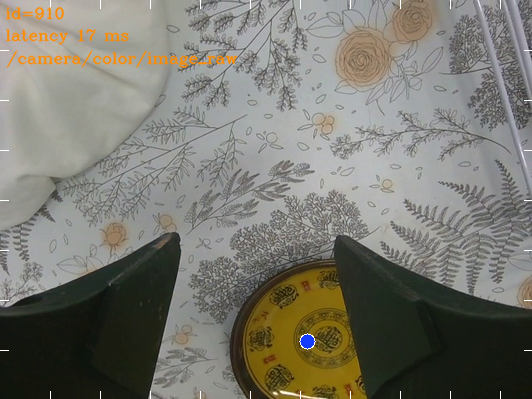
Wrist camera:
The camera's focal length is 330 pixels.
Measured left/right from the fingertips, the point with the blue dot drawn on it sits 41 millimetres to the right.
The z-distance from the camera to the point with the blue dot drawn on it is 265 millimetres.
